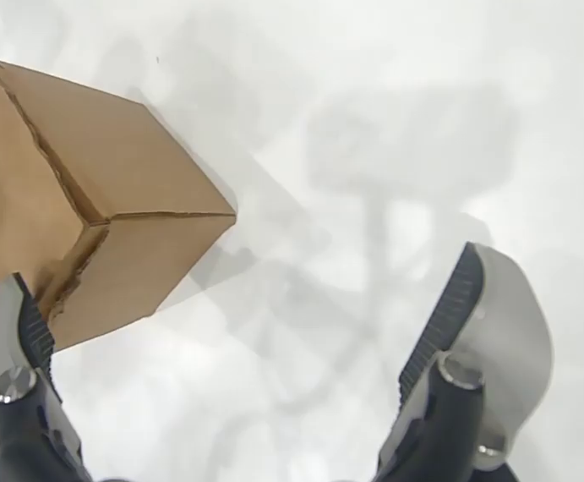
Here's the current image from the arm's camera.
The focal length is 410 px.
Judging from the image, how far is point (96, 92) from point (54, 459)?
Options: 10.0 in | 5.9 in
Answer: 5.9 in
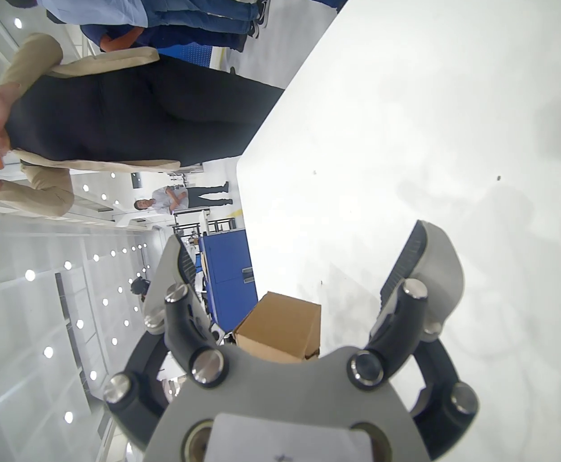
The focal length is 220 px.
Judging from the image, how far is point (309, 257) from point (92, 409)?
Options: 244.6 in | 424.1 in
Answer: 244.6 in
